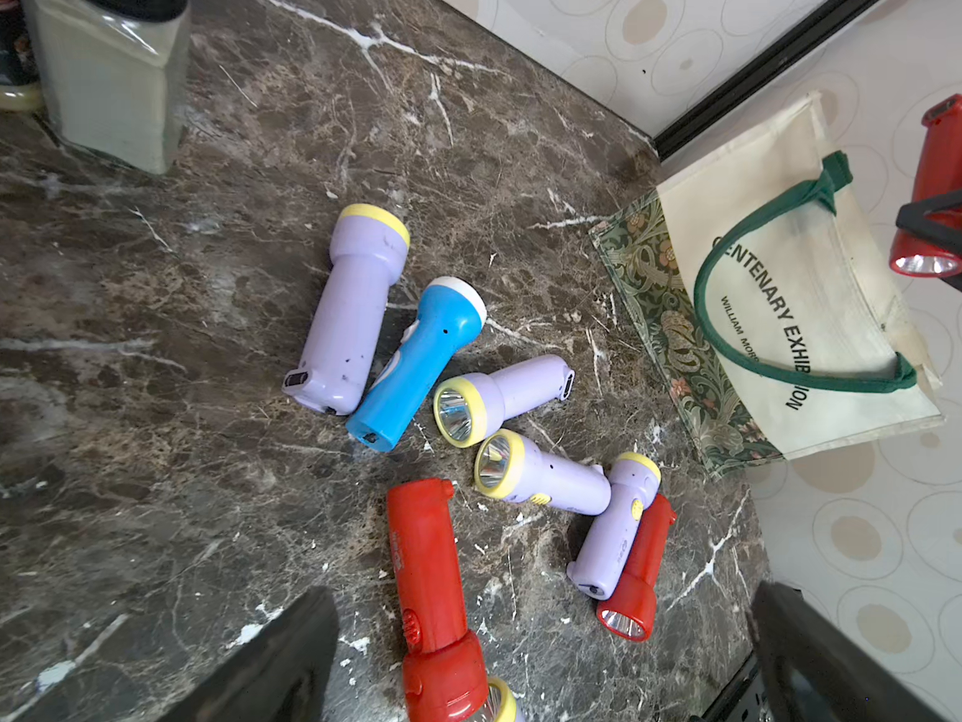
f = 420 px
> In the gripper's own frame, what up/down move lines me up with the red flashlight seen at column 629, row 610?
The gripper's vertical error to the red flashlight seen at column 629, row 610, expressed in its own frame, is 8.5 inches down.
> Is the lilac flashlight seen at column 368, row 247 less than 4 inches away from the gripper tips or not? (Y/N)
N
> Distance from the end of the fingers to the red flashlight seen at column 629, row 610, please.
About 10.7 inches from the red flashlight seen at column 629, row 610.
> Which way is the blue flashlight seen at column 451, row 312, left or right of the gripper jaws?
left
